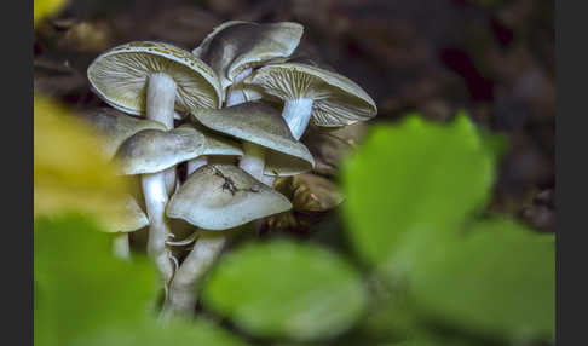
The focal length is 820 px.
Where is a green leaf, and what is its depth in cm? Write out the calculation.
Location: (287, 290)
Opposite edges: (206, 283), (365, 299)
Apparent size = sqrt((365 - 206)^2 + (299 - 283)^2) = 160 px
Actual size: about 4.8 cm
Depth = focal length * actual size / apparent size = 820 * 4.8 / 160 = 24.6 cm
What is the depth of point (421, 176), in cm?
25.0
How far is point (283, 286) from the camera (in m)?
0.246
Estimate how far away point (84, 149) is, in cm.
26.1
